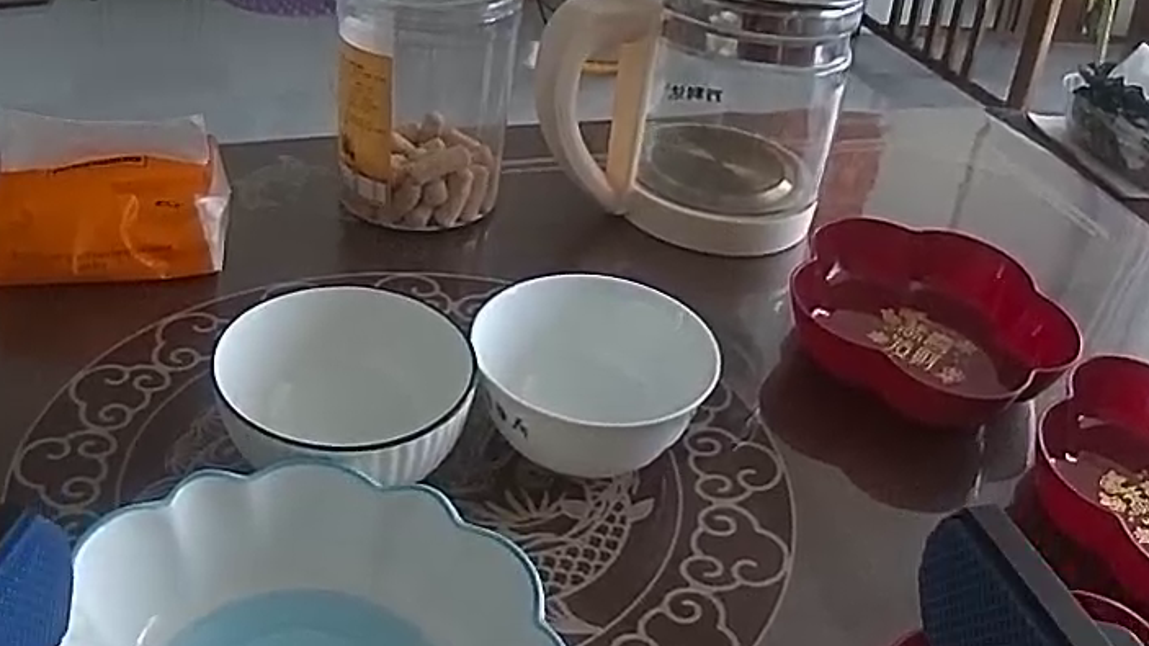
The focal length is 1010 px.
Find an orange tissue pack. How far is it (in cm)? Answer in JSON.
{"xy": [80, 201], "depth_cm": 54.4}
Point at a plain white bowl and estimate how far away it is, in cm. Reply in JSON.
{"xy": [362, 380], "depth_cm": 45.7}
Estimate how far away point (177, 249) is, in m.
0.563
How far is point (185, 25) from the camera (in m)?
2.409
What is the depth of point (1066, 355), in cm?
51.2
